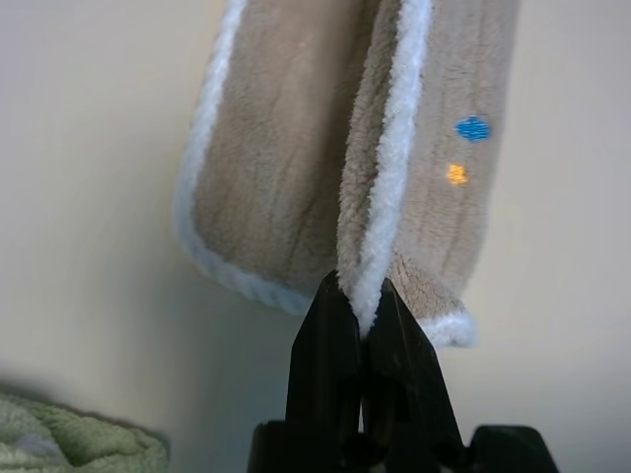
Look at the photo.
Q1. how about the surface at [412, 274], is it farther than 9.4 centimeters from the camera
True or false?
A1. True.

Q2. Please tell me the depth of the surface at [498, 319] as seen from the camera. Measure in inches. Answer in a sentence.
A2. Seen from the camera, the surface at [498, 319] lies at a depth of 6.2 inches.

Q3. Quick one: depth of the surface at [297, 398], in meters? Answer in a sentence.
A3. The surface at [297, 398] has a depth from the camera of 0.069 meters.

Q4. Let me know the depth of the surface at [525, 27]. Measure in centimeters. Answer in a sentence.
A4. The distance from the camera to the surface at [525, 27] is 16.4 centimeters.

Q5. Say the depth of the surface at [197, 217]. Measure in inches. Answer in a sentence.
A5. The range from the camera to the surface at [197, 217] is 6.0 inches.

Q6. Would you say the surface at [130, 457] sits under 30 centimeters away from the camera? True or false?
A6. True.

